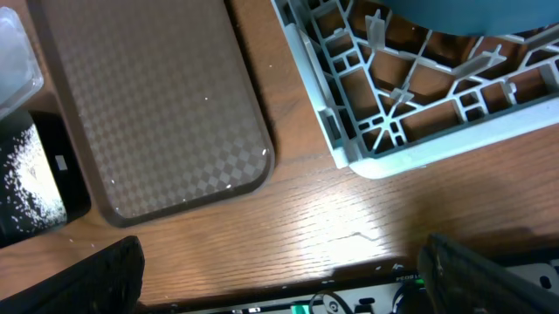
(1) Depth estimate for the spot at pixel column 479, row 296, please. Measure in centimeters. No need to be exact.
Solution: 7 cm
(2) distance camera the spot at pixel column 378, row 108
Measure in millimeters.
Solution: 275 mm
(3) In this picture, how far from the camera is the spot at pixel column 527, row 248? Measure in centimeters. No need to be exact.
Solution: 25 cm
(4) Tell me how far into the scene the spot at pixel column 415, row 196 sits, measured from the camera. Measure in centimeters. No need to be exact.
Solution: 28 cm
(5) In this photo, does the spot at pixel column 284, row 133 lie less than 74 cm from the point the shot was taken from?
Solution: Yep
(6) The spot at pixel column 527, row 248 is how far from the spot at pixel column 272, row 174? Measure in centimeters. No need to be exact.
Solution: 25 cm
